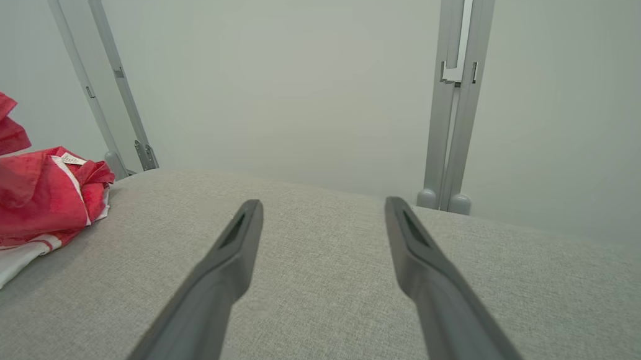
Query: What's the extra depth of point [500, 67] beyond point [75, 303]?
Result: approximately 23.7 centimetres
